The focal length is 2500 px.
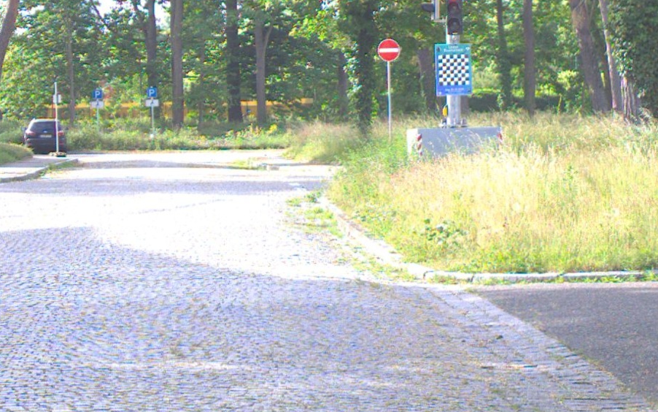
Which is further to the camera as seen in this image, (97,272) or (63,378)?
(97,272)

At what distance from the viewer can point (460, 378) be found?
14.5 metres

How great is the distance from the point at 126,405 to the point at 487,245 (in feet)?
39.2

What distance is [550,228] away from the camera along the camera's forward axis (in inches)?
932

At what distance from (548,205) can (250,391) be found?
1291 cm

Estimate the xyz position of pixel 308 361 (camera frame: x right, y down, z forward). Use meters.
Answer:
(-0.13, 0.94, 15.23)

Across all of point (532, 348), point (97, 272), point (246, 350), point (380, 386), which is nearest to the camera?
point (380, 386)

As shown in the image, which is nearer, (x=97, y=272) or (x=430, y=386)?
(x=430, y=386)

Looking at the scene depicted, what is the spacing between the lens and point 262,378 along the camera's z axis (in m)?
14.3

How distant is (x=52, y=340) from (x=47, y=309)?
259 cm

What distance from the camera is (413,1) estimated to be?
75059mm

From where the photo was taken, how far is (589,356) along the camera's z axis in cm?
1581

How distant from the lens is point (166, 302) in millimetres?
19447

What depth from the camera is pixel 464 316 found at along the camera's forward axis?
1921 cm

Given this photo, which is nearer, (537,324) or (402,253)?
(537,324)

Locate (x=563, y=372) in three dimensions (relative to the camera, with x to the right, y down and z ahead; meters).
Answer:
(1.41, 0.99, 15.16)

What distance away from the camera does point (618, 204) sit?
76.7ft

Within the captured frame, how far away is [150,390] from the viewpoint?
13590 millimetres

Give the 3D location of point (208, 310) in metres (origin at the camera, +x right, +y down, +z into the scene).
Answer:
(-0.90, 0.78, 18.68)

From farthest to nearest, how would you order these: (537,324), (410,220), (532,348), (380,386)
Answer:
(410,220)
(537,324)
(532,348)
(380,386)

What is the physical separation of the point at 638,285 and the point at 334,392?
8.72 metres

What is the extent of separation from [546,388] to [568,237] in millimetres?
9198

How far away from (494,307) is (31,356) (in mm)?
5600
